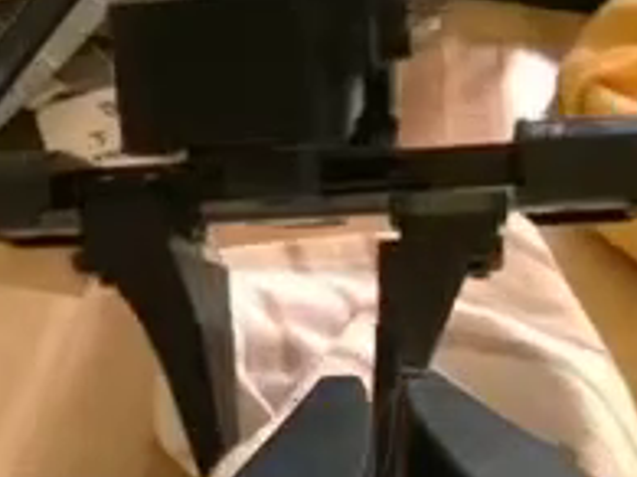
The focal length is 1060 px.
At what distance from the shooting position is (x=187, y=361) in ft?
0.885

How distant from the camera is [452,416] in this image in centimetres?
9.3

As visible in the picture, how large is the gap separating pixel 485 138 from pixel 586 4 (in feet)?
0.494

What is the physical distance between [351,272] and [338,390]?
1.012 feet

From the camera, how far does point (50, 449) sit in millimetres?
340

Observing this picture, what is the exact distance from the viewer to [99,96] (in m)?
0.452

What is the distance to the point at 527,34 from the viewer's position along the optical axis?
58.3 cm

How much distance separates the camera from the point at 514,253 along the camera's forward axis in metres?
0.398

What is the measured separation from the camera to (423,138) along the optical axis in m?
0.501

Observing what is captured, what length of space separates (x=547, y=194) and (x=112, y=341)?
0.633 feet

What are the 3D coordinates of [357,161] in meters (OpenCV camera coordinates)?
(0.009, -0.018, 0.252)

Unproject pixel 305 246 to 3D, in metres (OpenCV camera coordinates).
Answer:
(-0.006, 0.003, 0.414)

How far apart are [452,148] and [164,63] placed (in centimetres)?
7.4

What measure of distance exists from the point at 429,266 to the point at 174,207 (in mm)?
65

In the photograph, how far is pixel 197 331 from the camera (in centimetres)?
26.8

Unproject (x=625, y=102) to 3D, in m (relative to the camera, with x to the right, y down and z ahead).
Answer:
(0.133, -0.059, 0.470)

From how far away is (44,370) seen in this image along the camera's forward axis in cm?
36.5
